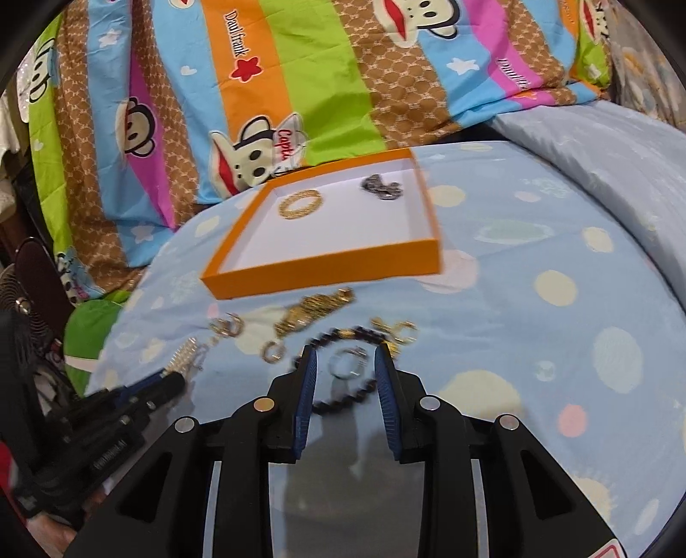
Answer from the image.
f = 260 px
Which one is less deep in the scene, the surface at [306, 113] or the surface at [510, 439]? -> The surface at [510, 439]
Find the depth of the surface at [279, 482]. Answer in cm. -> Approx. 11.6 cm
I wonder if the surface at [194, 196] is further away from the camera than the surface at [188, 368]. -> Yep
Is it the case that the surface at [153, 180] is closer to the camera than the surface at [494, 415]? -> Nope
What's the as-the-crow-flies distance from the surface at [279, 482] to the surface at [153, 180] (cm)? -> Approx. 70.3 cm
